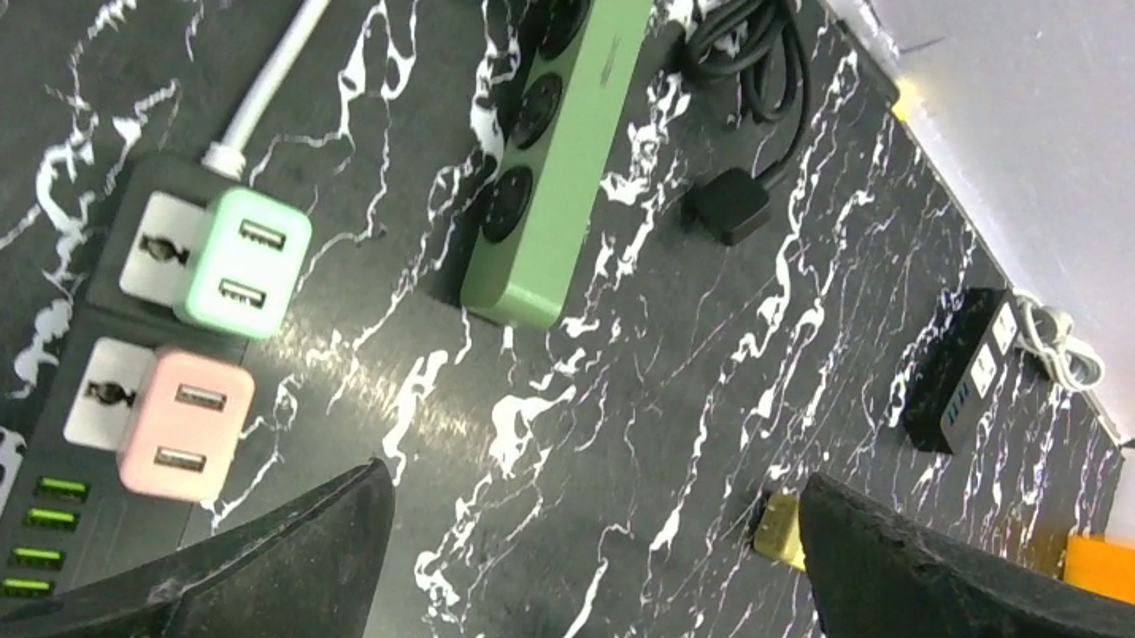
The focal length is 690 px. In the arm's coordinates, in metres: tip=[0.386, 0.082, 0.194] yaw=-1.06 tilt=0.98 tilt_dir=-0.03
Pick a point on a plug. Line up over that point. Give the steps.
Plug: at (245, 265)
Where the gripper would land: (338, 402)
Gap right in the picture ≈ -0.047 m
Gap up in the picture ≈ 0.048 m
Picture right, in the arm's axes = (cos(yaw), sin(yaw)) = (cos(-1.06), sin(-1.06)) = (0.489, -0.872)
Picture up, in the arm's axes = (-sin(yaw), cos(yaw)) = (0.872, 0.489)
Move = gap right × picture right + gap up × picture up = -0.047 × (0.489, -0.872) + 0.048 × (0.872, 0.489) = (0.019, 0.064) m
Goal = tip + move = (0.386, 0.082) + (0.019, 0.064) = (0.405, 0.146) m
Distance to move = √(0.019² + 0.064²) = 0.067 m
Lined up before the move (within 0.02 m)? 0.067 ≥ 0.02, so no
